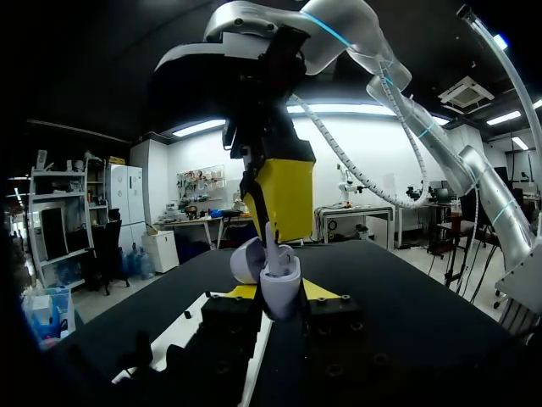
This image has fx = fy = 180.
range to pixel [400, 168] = 285 cm
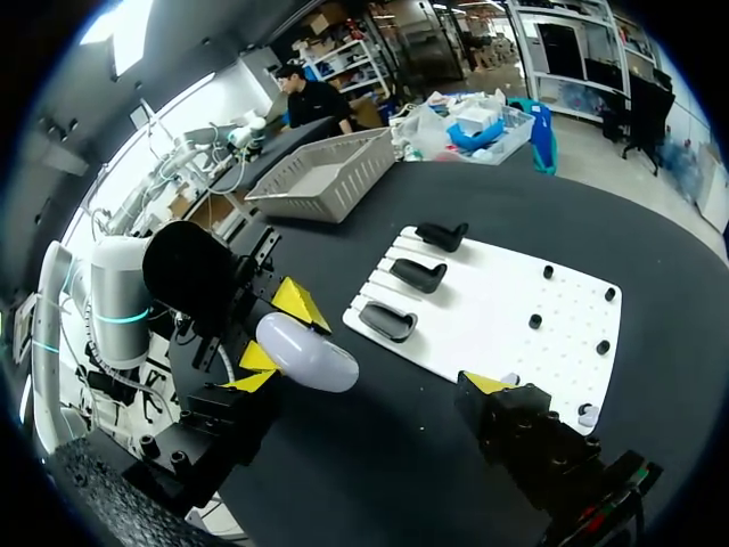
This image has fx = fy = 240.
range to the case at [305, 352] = 10 cm
